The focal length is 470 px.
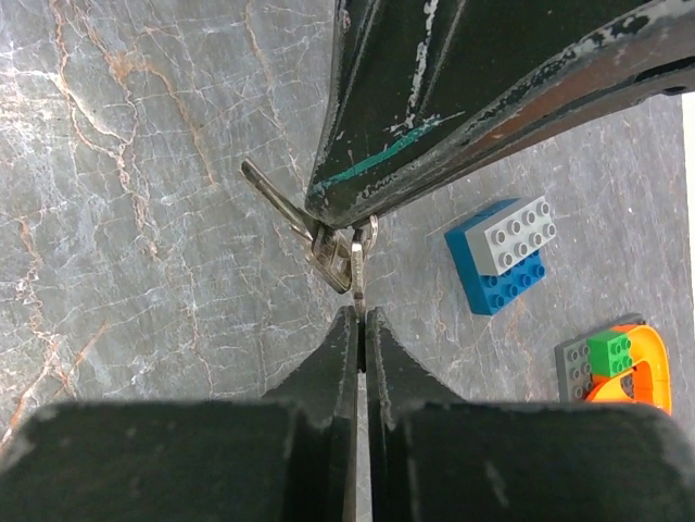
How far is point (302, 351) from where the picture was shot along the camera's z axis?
0.271 meters

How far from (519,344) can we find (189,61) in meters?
0.300

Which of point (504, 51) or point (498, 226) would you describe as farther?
point (498, 226)

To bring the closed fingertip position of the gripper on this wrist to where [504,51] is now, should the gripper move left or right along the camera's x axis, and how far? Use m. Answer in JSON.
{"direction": "right", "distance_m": 0.024}

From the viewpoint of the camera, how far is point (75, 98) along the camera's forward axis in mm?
216

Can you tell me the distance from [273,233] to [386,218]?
7.7 centimetres

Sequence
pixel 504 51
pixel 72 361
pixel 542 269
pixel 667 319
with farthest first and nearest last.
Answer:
1. pixel 667 319
2. pixel 542 269
3. pixel 72 361
4. pixel 504 51

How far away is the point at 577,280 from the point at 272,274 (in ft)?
0.926

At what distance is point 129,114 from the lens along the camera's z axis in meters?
0.227

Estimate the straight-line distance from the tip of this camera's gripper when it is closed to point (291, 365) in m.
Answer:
0.131

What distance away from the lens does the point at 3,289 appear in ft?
0.664

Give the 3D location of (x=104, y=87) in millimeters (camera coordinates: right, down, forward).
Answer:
(-113, -81, 222)

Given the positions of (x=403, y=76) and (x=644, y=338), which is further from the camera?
(x=644, y=338)

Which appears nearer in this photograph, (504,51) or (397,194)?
(504,51)

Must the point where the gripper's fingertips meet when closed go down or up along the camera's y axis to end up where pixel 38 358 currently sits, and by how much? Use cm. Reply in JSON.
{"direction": "down", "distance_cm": 2.5}

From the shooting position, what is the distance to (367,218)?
119 millimetres

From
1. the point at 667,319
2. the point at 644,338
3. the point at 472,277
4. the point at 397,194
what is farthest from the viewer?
the point at 667,319

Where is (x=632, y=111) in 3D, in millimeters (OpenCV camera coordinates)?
(285, -149, 454)

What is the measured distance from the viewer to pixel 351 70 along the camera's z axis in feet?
0.352

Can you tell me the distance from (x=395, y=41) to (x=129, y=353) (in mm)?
193

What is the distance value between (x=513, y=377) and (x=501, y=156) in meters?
0.297

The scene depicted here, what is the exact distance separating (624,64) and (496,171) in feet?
0.954

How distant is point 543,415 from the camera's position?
1.29 inches

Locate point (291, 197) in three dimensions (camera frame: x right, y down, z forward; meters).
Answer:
(-0.031, -0.036, 0.269)

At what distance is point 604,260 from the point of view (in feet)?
1.393

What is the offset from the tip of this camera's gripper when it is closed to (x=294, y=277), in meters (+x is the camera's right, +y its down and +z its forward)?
(-0.035, -0.008, 0.120)

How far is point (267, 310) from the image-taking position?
0.261 metres
